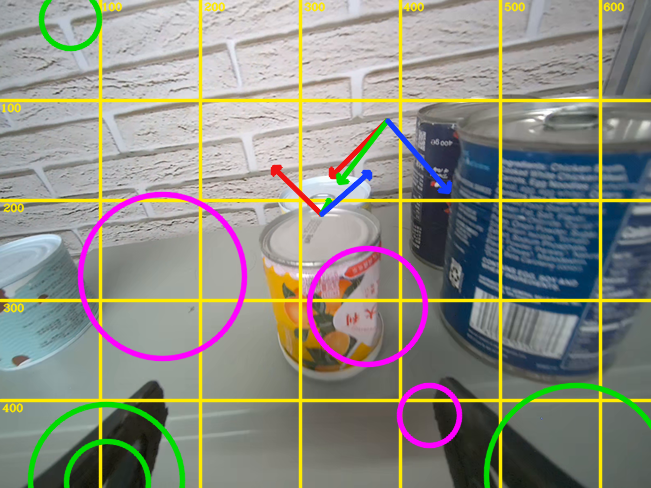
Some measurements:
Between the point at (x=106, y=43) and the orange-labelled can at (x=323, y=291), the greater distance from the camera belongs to the point at (x=106, y=43).
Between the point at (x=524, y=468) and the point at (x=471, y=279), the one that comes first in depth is the point at (x=524, y=468).
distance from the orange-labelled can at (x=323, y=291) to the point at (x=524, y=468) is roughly 3.2 in
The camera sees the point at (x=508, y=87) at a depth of 12.9 in.
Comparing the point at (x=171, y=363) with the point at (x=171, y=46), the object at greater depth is the point at (x=171, y=46).
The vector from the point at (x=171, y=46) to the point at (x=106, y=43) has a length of 3.0 in.
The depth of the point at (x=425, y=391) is 5.9 in.
